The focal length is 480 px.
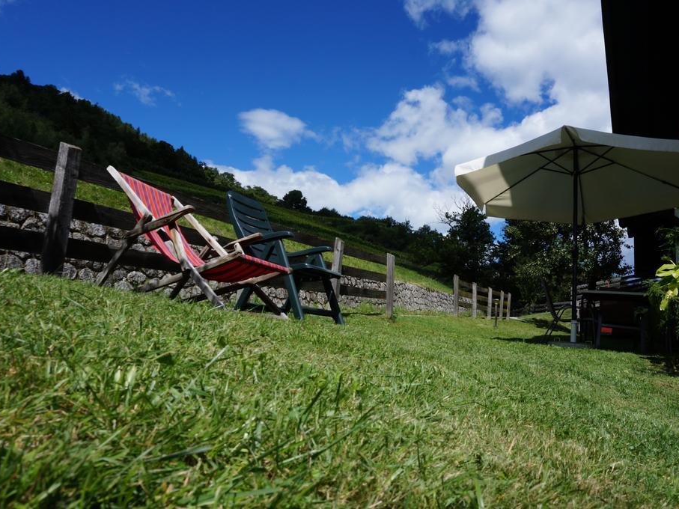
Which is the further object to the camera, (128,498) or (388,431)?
(388,431)

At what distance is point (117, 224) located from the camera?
15.5 feet

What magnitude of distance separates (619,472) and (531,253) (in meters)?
15.8

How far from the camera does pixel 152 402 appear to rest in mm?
1172

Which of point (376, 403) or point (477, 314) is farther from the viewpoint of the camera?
point (477, 314)

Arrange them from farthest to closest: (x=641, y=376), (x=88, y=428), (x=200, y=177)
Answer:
(x=200, y=177) > (x=641, y=376) > (x=88, y=428)

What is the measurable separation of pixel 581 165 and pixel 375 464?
7.95m

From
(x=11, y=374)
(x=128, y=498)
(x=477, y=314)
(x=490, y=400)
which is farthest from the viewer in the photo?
(x=477, y=314)

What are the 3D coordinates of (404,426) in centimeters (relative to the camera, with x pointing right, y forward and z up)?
(20, 146, -53)

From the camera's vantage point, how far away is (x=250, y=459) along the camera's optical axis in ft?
3.39

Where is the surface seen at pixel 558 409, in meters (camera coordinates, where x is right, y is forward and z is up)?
(1.13, 2.45, -0.80)

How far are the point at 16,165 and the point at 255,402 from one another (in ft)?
28.1

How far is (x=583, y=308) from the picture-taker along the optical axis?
9.33 m

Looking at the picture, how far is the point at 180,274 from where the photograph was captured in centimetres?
392

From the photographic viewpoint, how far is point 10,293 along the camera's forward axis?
6.76 ft

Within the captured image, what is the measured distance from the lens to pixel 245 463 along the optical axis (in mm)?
1012

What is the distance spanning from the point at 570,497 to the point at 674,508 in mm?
429

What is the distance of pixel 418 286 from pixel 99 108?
3036cm

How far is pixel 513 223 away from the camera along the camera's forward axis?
22698 millimetres

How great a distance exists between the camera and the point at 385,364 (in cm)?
244

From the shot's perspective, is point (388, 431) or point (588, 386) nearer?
point (388, 431)

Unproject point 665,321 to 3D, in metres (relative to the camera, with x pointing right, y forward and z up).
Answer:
(2.84, 4.10, -0.58)

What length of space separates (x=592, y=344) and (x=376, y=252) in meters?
20.9
